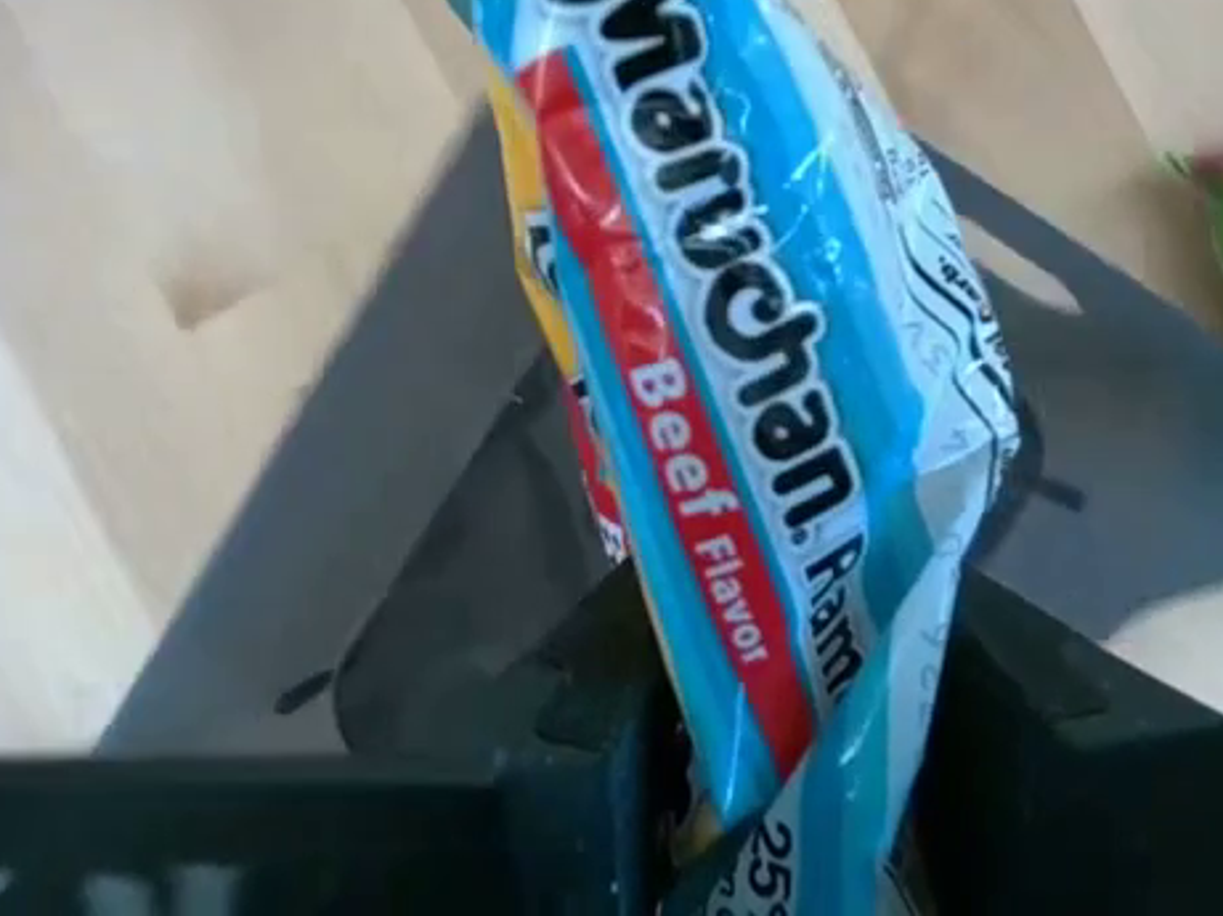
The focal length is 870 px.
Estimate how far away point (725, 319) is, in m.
0.069
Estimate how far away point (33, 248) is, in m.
0.231
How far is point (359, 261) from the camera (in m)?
0.222
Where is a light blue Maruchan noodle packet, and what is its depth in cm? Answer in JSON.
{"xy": [781, 322], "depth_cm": 6.9}
